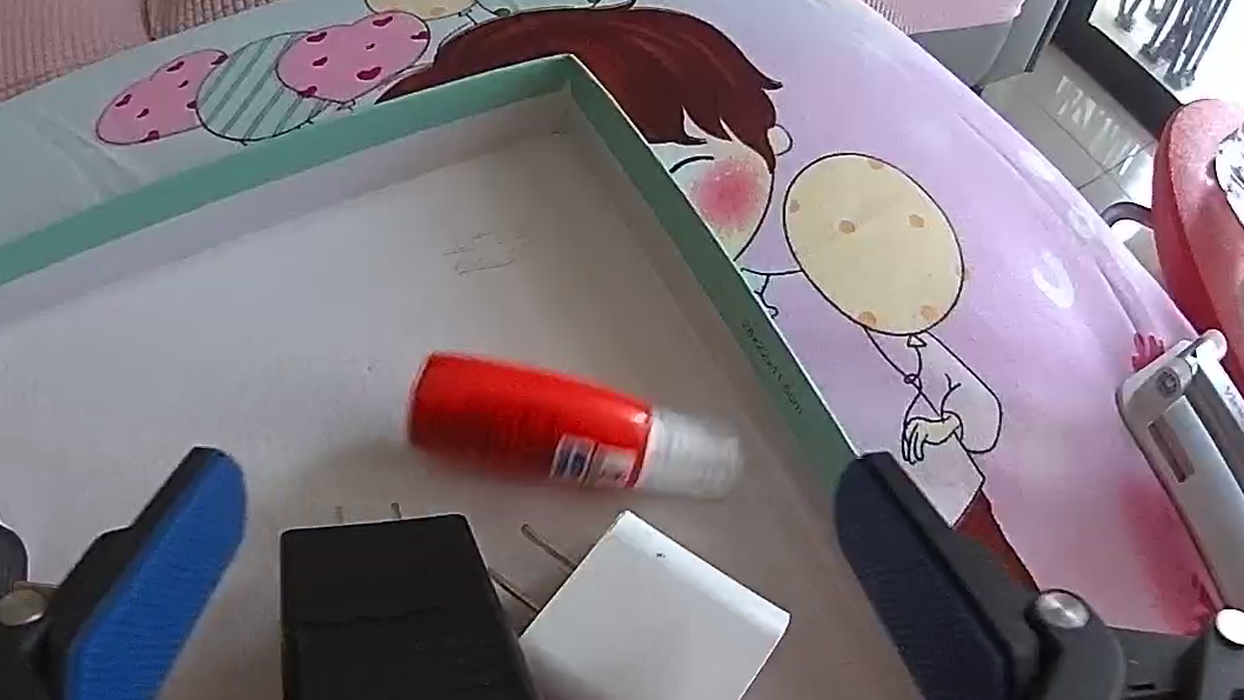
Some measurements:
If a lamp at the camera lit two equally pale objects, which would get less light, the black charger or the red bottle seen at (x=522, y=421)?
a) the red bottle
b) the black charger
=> a
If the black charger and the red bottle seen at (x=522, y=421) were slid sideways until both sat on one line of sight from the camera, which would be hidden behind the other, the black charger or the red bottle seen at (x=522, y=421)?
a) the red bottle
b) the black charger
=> a
